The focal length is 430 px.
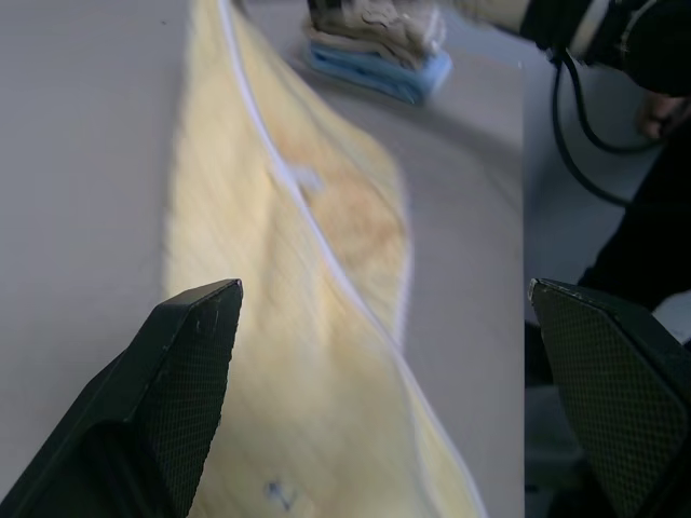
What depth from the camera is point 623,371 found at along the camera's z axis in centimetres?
6.8

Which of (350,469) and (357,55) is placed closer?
(350,469)

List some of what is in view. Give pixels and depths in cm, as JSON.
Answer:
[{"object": "towel", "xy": [312, 323], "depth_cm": 22.6}]

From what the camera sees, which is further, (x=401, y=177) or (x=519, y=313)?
(x=401, y=177)

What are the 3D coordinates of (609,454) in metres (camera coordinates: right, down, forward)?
(0.045, 0.033, 0.072)

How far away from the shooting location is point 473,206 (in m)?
0.362

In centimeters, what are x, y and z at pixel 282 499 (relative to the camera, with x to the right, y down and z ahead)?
(-2.6, 9.6, 17.1)

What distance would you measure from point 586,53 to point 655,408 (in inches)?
13.58

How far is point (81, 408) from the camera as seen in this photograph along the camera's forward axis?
5.9cm

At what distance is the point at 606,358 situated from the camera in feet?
0.239

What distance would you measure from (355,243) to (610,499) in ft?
0.719

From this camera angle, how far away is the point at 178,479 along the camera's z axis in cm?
6.7

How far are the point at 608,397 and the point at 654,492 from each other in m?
0.015

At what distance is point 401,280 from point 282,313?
87 mm

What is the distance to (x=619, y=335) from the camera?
0.228 ft

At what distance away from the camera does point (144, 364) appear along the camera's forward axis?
64mm

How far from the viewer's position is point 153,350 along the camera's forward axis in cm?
6.6

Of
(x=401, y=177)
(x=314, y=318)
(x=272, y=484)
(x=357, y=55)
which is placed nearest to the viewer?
(x=272, y=484)
